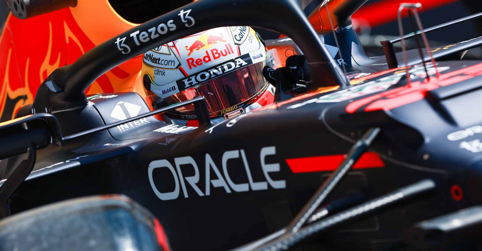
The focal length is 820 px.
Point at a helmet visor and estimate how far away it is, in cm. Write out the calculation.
Position in the image: (223, 91)
Opposite edges: (169, 112), (263, 77)
Apparent size = sqrt((263 - 169)^2 + (112 - 77)^2) = 100 px
Real size: about 21.0 cm
Distance = focal length * real size / apparent size = 820 * 21.0 / 100 = 172.2 cm
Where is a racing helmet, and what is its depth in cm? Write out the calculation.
Position in the image: (209, 73)
Opposite edges: (142, 81), (272, 63)
Apparent size = sqrt((272 - 142)^2 + (81 - 63)^2) = 131 px
Real size: about 28.0 cm
Distance = focal length * real size / apparent size = 820 * 28.0 / 131 = 175.3 cm
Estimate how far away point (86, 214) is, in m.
0.857
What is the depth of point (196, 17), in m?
1.246
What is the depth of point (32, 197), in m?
1.314
